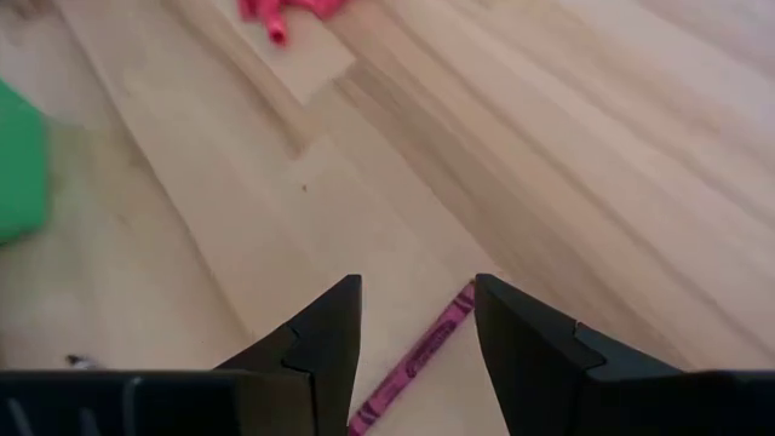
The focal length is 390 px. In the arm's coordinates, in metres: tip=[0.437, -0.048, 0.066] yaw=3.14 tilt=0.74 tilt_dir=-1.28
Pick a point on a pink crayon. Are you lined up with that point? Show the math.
Pink crayon: at (458, 309)
Spot straight below the gripper: (448, 315)
Error right in the picture: about 0.005 m
Error up in the picture: about 0.002 m
Picture right, in the arm's axes = (cos(yaw), sin(yaw)) = (cos(3.14), sin(3.14)) = (-1.000, 0.002)
Picture up, in the arm's axes = (-sin(yaw), cos(yaw)) = (-0.002, -1.000)
Move = error right * picture right + error up * picture up = 0.005 * (-1.000, 0.002) + 0.002 * (-0.002, -1.000) = (-0.005, -0.002) m
Target = tip + move = (0.437, -0.048) + (-0.005, -0.002) = (0.432, -0.050) m
Length of the move = sqrt((-0.005)^2 + (-0.002)^2) = 0.005 m
Lined up (within 0.02 m)? 0.005 < 0.02, so yes
